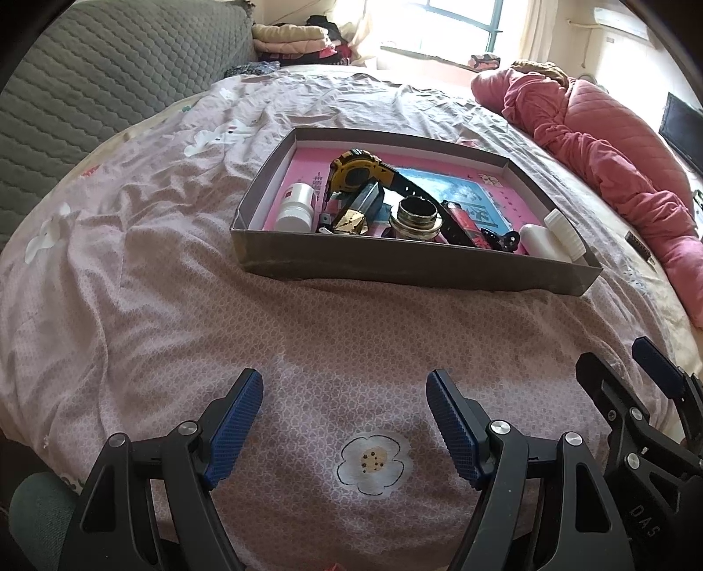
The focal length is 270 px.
- How far away does the metal jar near (415, 218) sit from the point where this was shot?
(A) 0.31 m (B) 0.16 m (C) 0.57 m (D) 1.06 m
- B
- Who is nearer to the camera, the surface at (270, 149) or the shallow grey box near (396, 268)?
(A) the shallow grey box near (396, 268) (B) the surface at (270, 149)
- A
- What is the depth value of the red lighter near (462, 220)?
(A) 0.11 m (B) 0.21 m
- B
- Does the yellow tape measure near (352, 169) lie farther from the camera than the white pill bottle near (297, 207)?
(A) No (B) Yes
- B
- Find the depth of the white ribbed-cap bottle near (563, 235).
(A) 0.10 m (B) 0.18 m
- B
- Less than 0.46 m from the camera: is that where the surface at (458, 232) is?
(A) No (B) Yes
- B
- How far does the surface at (435, 289) lie from the point of view of this shot?
(A) 0.10 m (B) 0.03 m (C) 0.18 m (D) 0.06 m
- C
